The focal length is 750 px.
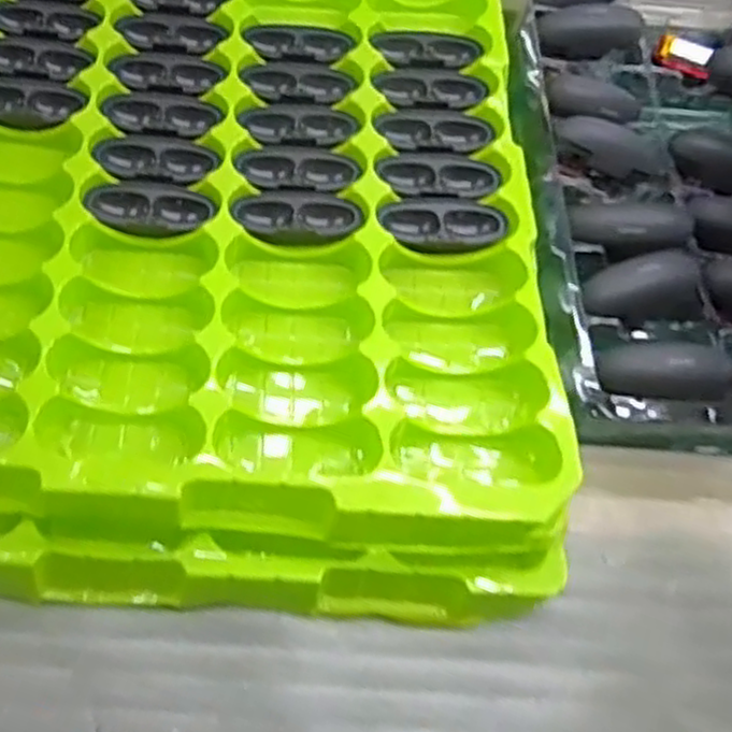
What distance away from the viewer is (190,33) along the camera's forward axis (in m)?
0.417

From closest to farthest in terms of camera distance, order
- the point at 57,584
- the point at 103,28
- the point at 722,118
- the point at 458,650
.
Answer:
the point at 57,584, the point at 458,650, the point at 103,28, the point at 722,118

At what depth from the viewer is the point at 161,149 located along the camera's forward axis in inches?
15.05

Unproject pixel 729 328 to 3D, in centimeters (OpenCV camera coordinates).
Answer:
(18.5, -2.3, 43.4)

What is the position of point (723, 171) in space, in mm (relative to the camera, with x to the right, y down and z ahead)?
(203, -116, 473)

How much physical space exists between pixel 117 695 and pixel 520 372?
0.227 meters

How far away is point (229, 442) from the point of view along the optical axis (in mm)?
337

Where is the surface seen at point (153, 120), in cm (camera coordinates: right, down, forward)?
(-11.8, -13.6, 38.9)

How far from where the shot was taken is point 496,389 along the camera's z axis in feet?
1.203

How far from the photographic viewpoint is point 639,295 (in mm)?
417

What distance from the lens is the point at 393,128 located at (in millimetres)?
420

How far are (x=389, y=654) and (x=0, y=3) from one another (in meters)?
0.405

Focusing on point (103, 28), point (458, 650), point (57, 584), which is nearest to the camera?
point (57, 584)

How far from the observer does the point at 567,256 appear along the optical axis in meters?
0.417

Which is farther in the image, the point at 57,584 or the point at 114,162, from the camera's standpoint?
the point at 114,162

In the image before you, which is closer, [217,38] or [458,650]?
[458,650]

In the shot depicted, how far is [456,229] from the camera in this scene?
39.9 cm

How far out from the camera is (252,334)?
1.197 ft

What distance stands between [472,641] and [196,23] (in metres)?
0.362

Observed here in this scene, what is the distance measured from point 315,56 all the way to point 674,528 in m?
0.313

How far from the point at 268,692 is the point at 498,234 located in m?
0.246

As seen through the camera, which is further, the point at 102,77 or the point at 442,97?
the point at 442,97

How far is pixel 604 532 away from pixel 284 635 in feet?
0.534
